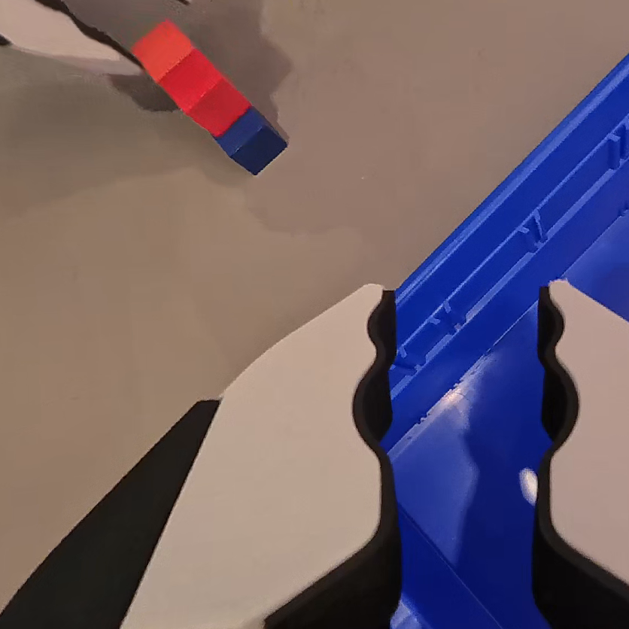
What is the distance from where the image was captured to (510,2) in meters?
0.307

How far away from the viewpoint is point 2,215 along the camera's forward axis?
42.8 cm

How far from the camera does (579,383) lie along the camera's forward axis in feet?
0.291

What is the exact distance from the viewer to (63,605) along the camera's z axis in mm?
74

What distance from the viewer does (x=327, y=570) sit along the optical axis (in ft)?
0.230

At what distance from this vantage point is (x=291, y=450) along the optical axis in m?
0.088

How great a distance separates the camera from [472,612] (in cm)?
25.4

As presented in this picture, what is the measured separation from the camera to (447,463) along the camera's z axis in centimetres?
27.9

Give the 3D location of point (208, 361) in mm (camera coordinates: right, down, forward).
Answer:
(-50, 26, 349)

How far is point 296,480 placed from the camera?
83 millimetres
